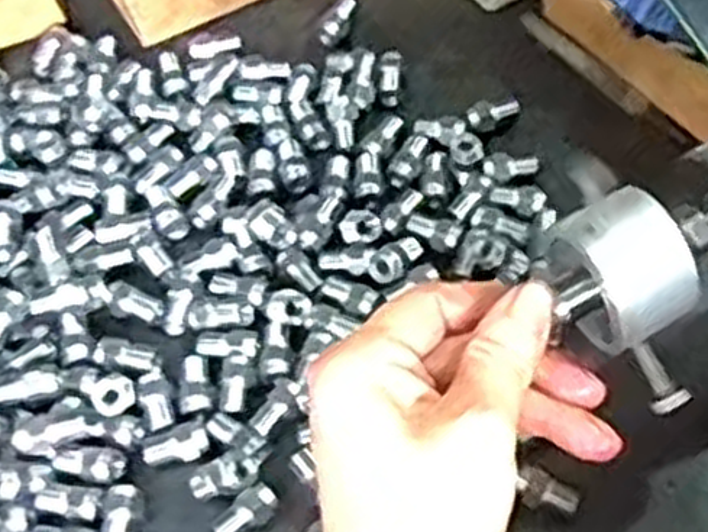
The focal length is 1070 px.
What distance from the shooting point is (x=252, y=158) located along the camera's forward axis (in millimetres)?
591

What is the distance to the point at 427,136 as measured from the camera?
58.1 cm

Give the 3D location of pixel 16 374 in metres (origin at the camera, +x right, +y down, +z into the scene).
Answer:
(-0.155, 0.051, 0.523)

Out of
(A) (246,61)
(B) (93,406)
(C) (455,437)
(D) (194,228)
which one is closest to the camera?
(C) (455,437)

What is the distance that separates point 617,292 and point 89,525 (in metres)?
0.28

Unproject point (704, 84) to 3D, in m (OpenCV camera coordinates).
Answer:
(0.180, -0.093, 0.534)

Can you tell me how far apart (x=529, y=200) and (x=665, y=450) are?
14.7 cm

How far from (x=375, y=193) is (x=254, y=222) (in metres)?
0.07

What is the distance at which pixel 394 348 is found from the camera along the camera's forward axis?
31.8 centimetres

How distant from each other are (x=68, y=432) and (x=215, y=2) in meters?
0.28

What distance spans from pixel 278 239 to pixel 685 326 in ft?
0.67

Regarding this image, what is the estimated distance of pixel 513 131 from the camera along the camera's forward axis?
58.8 centimetres

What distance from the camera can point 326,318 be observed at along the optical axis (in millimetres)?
524

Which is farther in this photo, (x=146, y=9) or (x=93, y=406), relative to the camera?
(x=146, y=9)

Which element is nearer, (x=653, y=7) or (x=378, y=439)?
(x=378, y=439)

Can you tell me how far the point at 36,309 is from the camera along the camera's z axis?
21.10 inches

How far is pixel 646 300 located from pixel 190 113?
0.36m

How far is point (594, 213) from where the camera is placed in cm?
32.8

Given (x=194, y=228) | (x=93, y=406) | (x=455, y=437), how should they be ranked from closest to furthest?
(x=455, y=437)
(x=93, y=406)
(x=194, y=228)

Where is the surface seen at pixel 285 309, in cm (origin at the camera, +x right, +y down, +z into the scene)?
(-3.2, 2.1, 52.5)

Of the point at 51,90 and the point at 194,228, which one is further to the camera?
the point at 51,90

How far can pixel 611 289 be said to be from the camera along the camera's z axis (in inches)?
12.64

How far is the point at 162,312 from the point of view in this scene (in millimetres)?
545
